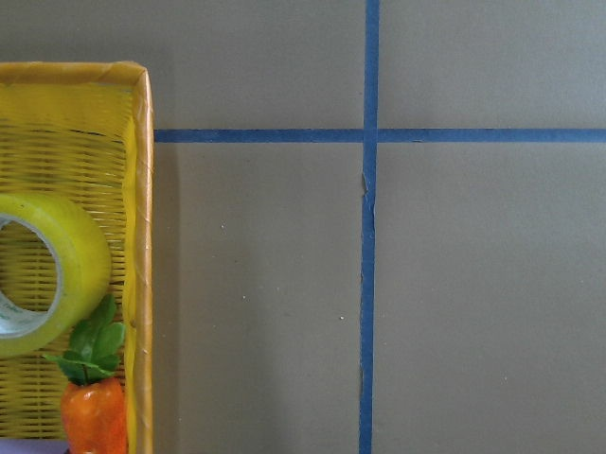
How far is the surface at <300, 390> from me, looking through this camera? The surface at <300, 390> sits about 346 mm away.
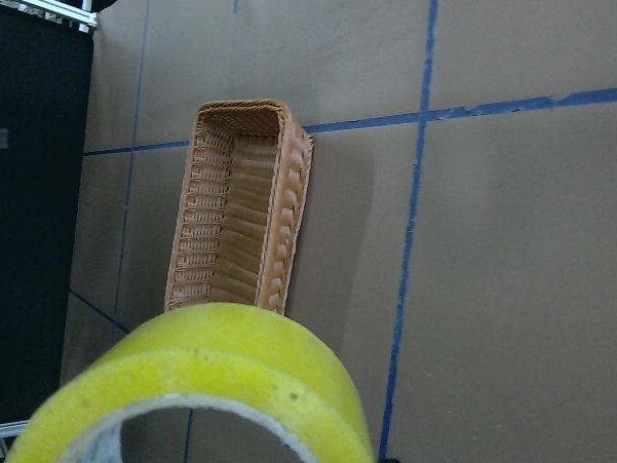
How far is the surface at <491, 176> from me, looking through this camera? The surface at <491, 176> sits about 412 mm away.
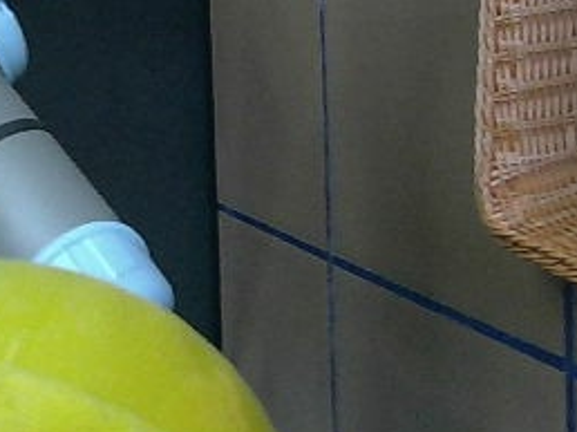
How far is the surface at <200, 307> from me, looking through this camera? The surface at <200, 307> sits about 1488 mm away.
